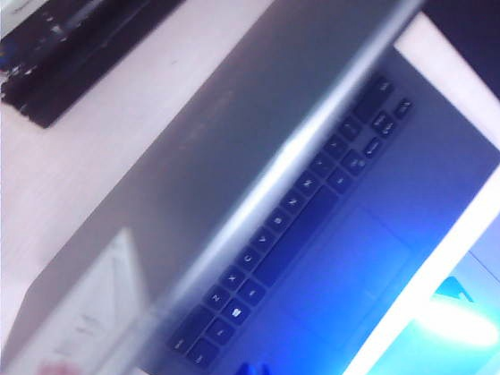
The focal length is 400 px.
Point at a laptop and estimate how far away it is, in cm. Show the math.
Pixel: (284, 208)
Edge pixels: (155, 142), (373, 328)
Apparent size = √((373 − 155)² + (328 − 142)²) = 287 px
Actual size ≈ 22.7 cm
Distance from the camera = focal length × actual size / apparent size = 400 × 22.7 / 287 = 31.6 cm
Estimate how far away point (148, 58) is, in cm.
30.5
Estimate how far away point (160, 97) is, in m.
0.31
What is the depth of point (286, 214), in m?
0.32
